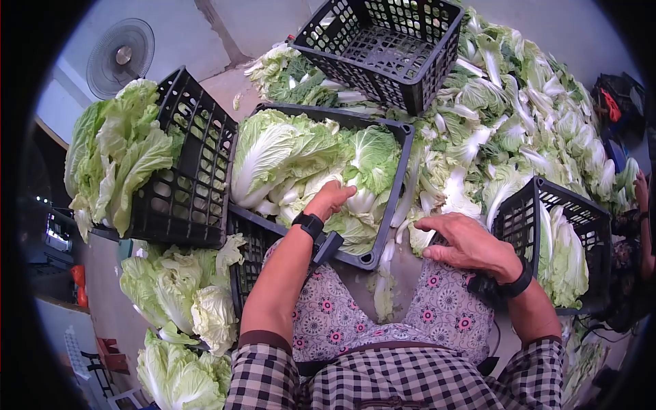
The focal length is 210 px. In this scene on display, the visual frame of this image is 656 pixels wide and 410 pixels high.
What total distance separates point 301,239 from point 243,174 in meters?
0.25

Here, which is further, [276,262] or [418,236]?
[418,236]

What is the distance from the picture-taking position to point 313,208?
35.8 cm

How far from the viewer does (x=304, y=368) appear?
0.31 m

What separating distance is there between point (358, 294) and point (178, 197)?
1.837ft

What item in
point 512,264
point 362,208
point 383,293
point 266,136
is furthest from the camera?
point 383,293

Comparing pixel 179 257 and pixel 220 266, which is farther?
pixel 220 266

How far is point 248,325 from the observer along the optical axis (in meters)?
0.21

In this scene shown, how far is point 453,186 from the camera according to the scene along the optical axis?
0.63 metres

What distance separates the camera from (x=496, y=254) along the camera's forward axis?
0.713 feet

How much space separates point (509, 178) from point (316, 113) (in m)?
0.70

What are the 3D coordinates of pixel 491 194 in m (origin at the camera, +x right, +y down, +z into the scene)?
(0.513, -0.053, 0.610)

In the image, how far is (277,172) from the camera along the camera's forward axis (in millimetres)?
466

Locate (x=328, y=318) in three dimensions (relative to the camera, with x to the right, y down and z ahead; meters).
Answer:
(-0.032, 0.204, 0.352)

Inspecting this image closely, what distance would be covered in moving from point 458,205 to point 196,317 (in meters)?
0.79

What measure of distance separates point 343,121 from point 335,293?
414 mm

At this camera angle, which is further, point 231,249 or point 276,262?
point 231,249

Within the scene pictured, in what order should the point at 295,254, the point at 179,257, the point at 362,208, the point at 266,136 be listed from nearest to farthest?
1. the point at 295,254
2. the point at 179,257
3. the point at 266,136
4. the point at 362,208

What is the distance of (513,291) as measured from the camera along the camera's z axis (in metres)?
0.20

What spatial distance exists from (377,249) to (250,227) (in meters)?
0.38

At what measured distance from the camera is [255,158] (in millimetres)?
436

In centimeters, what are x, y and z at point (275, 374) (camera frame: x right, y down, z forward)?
(-6.9, 16.4, 15.2)

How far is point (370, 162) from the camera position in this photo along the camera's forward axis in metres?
0.48
